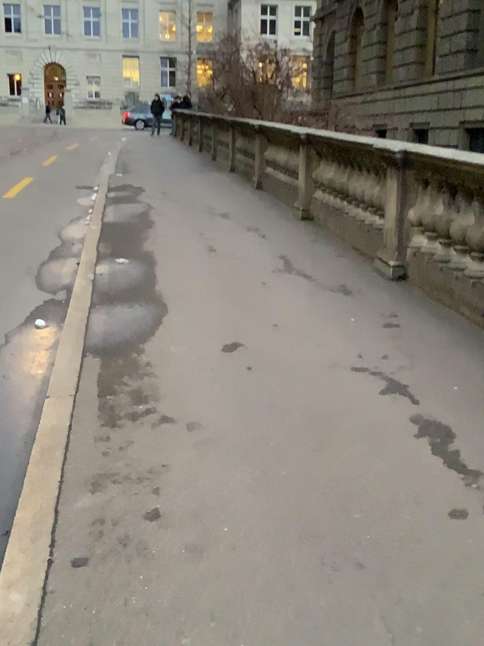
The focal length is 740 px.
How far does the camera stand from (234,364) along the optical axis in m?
4.26

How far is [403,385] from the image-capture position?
3.92 m

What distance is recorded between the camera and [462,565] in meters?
2.48

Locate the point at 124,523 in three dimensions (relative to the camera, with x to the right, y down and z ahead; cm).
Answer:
(-42, 72, 273)

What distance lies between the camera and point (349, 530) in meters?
2.68

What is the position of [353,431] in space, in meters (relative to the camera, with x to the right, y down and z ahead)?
(0.51, 0.50, 3.44)

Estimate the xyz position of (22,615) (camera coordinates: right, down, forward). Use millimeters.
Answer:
(-655, 870, 2283)

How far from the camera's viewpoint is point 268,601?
7.64 feet

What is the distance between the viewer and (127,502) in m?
2.87

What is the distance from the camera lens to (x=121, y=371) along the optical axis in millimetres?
4181

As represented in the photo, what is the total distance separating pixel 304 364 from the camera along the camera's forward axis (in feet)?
13.9

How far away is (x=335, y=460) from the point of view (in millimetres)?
3189

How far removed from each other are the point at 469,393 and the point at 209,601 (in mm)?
1993

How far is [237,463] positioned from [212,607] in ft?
3.01
